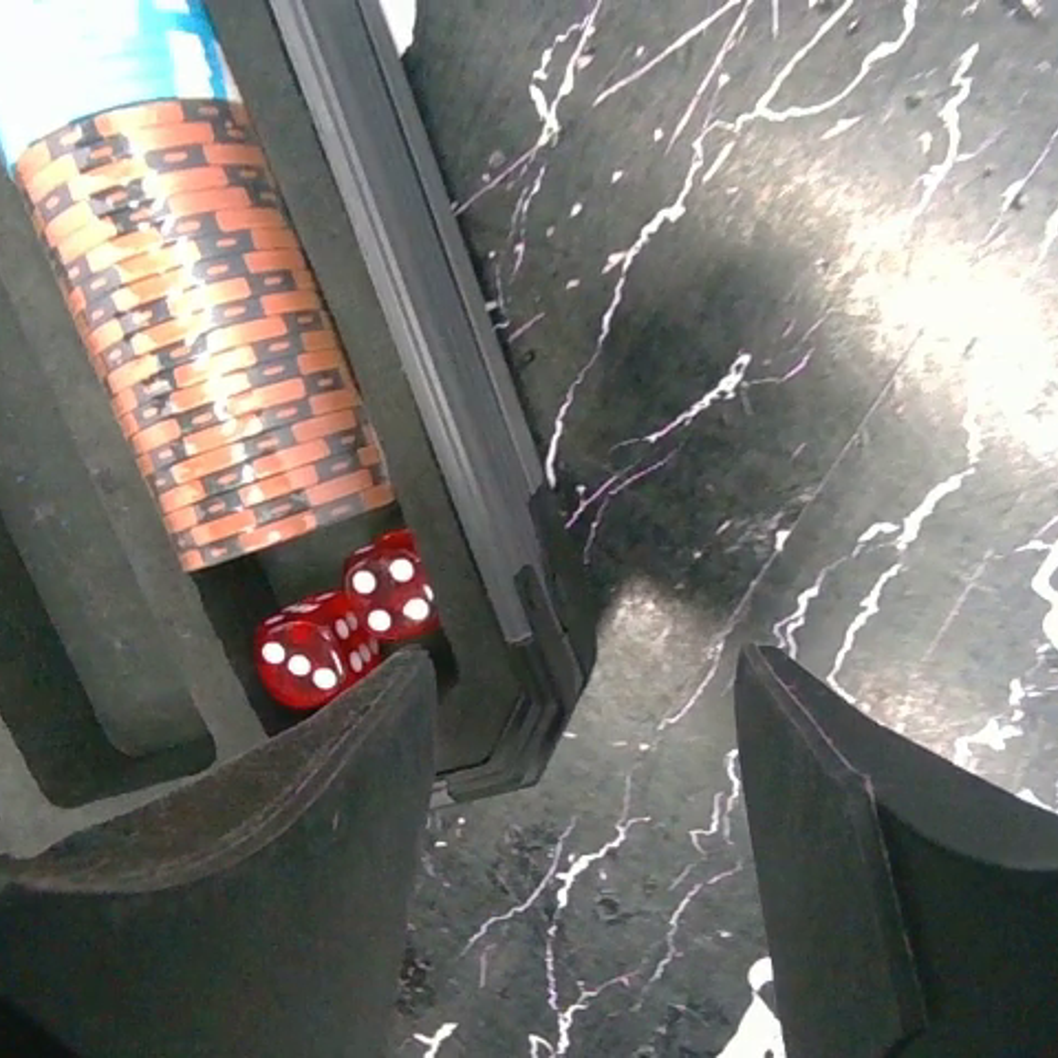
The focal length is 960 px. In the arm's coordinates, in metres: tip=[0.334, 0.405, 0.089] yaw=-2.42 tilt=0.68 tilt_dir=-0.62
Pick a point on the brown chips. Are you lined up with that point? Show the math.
Brown chips: at (214, 331)
Spot straight below the gripper: (640, 562)
Offset right in the image ≈ -0.057 m
Offset up in the image ≈ 0.050 m
Image right, in the arm's axes = (cos(yaw), sin(yaw)) = (cos(-2.42), sin(-2.42)) = (-0.751, -0.661)
Image up, in the arm's axes = (-sin(yaw), cos(yaw)) = (0.661, -0.751)
Move = offset right × image right + offset up × image up = -0.057 × (-0.751, -0.661) + 0.050 × (0.661, -0.751) = (0.076, 0.000) m
Goal = tip + move = (0.334, 0.405) + (0.076, 0.000) = (0.410, 0.405) m
Length of the move = √(0.076² + 0.000²) = 0.076 m
Lined up (within 0.02 m)? 0.076 ≥ 0.02, so no
